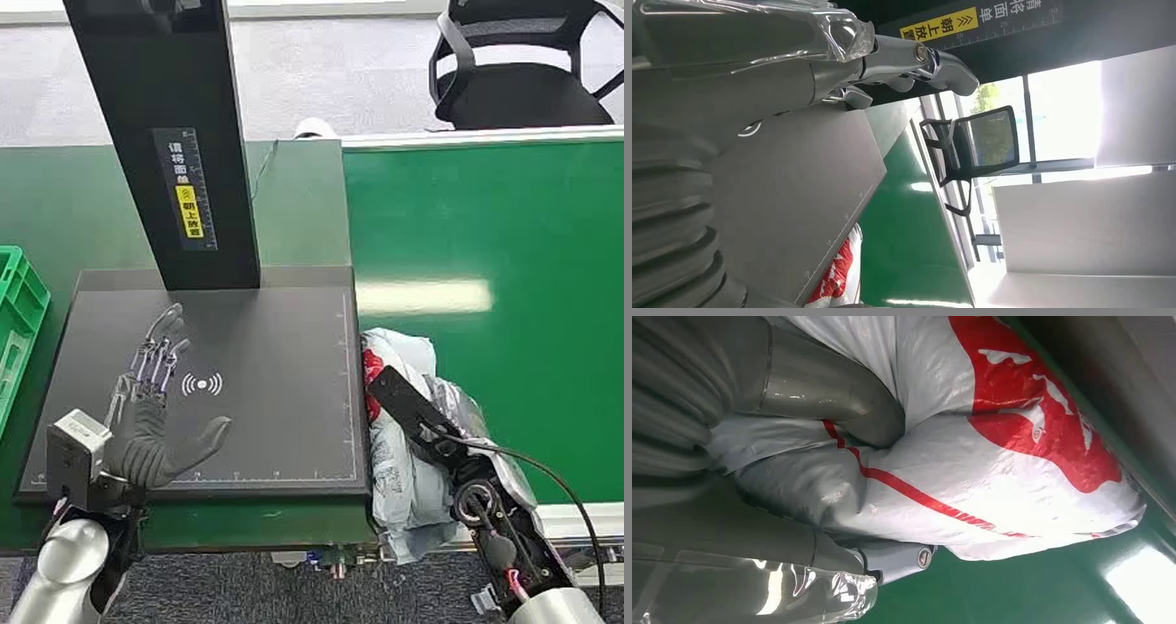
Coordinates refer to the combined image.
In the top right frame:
point <907, 34> z-depth (centimeters) ... 32
